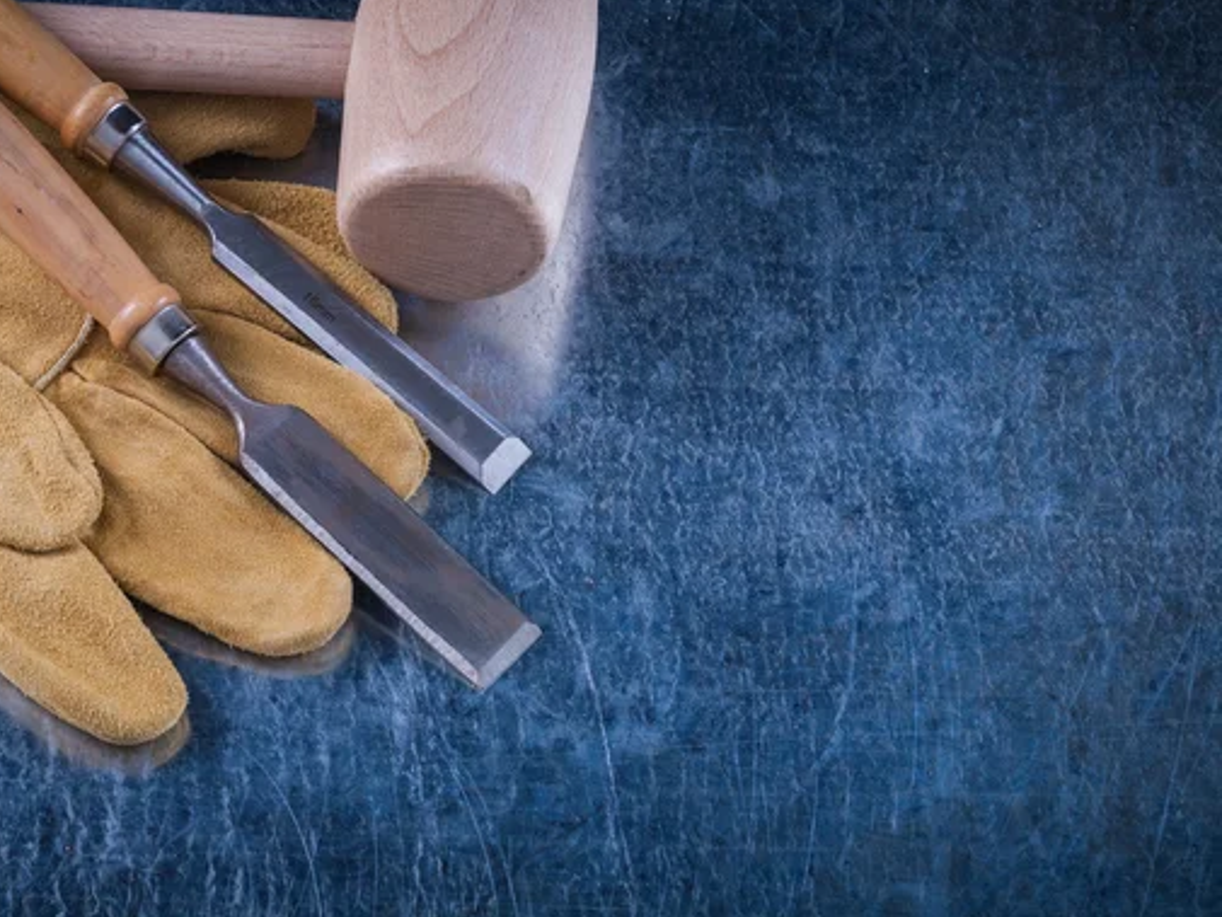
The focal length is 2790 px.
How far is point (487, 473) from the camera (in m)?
0.825
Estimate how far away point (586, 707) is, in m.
0.799
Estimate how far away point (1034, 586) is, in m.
0.830
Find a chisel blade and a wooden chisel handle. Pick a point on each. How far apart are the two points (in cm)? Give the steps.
Chisel blade: pixel (366, 526), depth ≈ 79.8 cm
Wooden chisel handle: pixel (20, 187), depth ≈ 81.6 cm
Difference in the image plane ≈ 14.2 cm
Depth difference = 81.6 − 79.8 = 1.8 cm
Distance = √(difference in the image plane² + depth difference²) = √(14.2² + 1.8²) = 14.3 cm
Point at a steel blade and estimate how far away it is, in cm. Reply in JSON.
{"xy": [366, 347], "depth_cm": 83.3}
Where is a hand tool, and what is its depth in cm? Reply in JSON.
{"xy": [192, 359], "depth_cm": 81.2}
